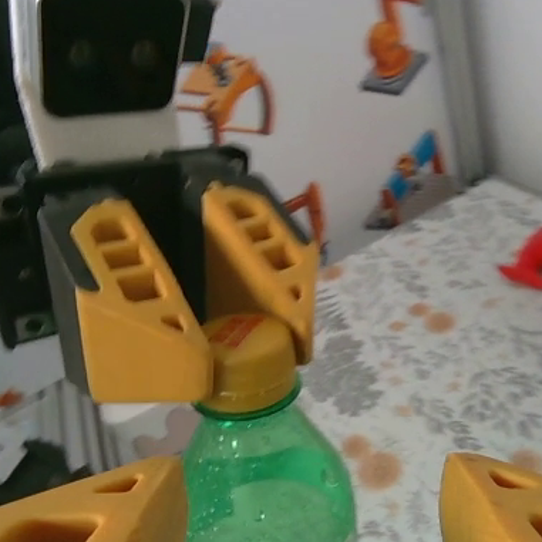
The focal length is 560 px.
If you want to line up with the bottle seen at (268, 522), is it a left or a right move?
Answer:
Left
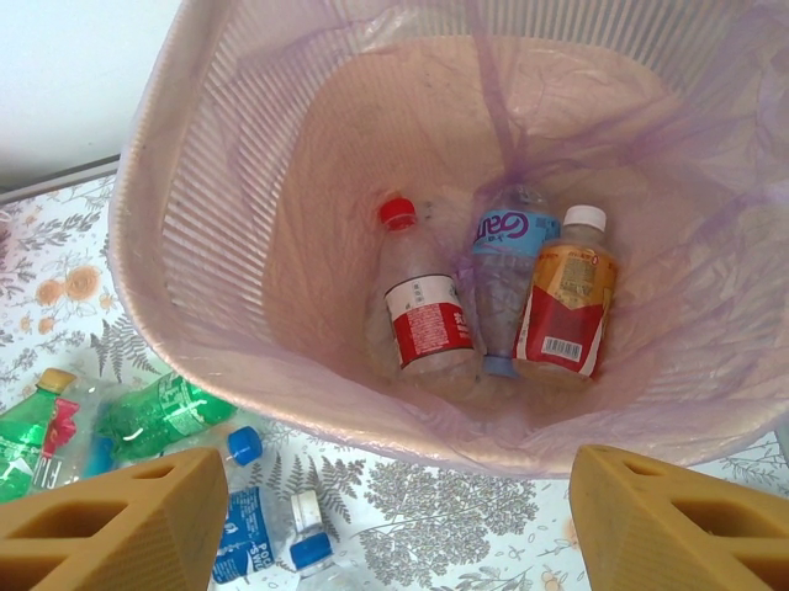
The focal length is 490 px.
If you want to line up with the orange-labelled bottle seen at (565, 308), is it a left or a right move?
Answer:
Right
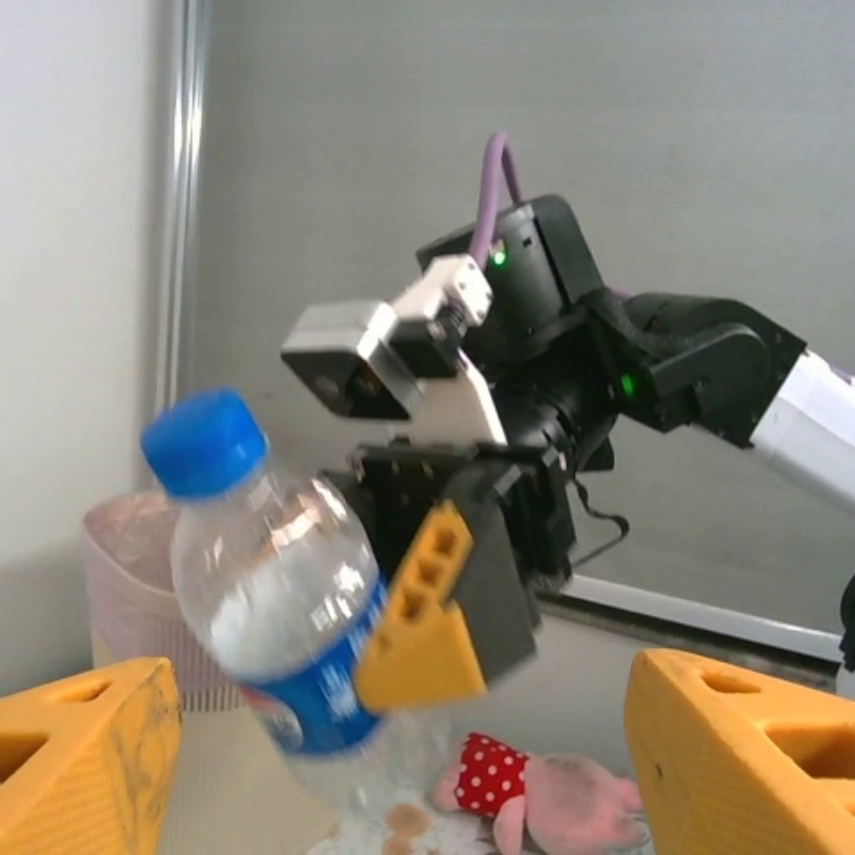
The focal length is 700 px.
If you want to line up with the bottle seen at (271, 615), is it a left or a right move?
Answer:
Left
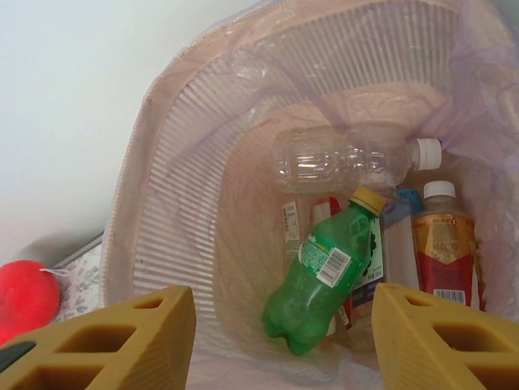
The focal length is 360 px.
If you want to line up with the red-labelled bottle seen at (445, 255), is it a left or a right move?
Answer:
Right
